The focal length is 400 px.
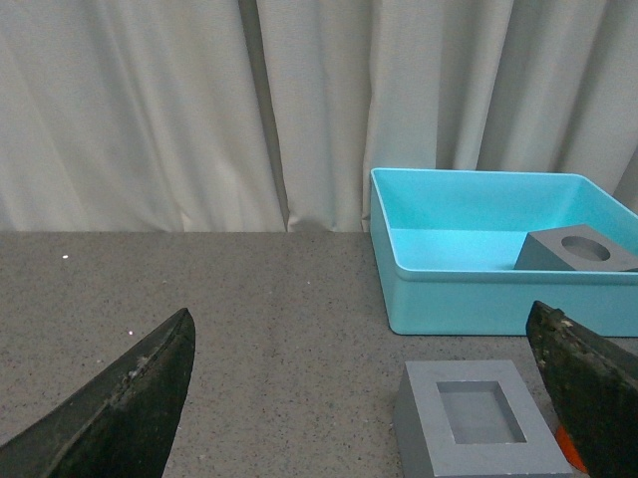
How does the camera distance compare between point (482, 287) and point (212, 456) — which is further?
point (482, 287)

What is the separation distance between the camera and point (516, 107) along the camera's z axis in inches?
21.74

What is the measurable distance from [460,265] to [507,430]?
0.997 feet

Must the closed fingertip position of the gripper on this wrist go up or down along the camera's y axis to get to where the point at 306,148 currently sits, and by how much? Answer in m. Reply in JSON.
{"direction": "up", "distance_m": 0.147}

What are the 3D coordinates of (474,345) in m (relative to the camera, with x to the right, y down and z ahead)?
(0.173, 0.111, 0.442)

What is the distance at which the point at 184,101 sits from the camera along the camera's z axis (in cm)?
51.1

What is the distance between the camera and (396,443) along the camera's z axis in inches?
13.65

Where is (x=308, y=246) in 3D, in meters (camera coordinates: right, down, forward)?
(-0.015, 0.001, 0.596)

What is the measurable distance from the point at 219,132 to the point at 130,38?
0.148m

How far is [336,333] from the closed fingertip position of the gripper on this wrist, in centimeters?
35.9

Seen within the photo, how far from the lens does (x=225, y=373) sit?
0.404m

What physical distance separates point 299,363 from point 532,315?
0.342 metres

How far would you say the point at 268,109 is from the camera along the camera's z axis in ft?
1.733

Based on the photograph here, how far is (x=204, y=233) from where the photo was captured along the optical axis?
2.034 feet

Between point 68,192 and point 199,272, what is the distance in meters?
0.240

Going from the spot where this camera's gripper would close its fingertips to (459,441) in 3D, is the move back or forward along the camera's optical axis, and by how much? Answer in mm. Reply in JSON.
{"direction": "forward", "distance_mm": 180}

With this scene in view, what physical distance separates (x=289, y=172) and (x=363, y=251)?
156 millimetres

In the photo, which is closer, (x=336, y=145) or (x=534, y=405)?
(x=534, y=405)

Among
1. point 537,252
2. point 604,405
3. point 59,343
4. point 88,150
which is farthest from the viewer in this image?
point 88,150

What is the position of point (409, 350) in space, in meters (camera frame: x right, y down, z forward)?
(0.099, 0.114, 0.433)

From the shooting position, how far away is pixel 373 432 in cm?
35.5

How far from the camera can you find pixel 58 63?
1.548 ft

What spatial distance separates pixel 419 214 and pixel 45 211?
1.869 feet

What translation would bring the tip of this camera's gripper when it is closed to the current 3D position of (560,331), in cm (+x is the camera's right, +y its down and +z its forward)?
(4.3, 0.0, -1.5)

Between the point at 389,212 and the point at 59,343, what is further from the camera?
the point at 389,212

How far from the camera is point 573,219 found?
0.597 meters

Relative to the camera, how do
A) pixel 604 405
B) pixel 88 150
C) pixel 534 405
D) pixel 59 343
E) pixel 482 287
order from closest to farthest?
pixel 604 405 → pixel 534 405 → pixel 482 287 → pixel 59 343 → pixel 88 150
